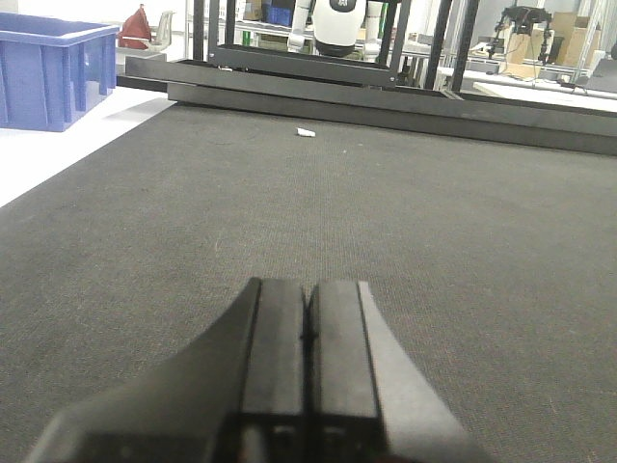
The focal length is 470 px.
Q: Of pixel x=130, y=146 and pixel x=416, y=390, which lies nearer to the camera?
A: pixel x=416, y=390
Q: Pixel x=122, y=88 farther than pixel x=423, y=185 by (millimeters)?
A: about 576 millimetres
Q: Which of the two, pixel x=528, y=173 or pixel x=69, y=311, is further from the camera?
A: pixel x=528, y=173
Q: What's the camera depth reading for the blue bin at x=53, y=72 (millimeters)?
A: about 783 millimetres
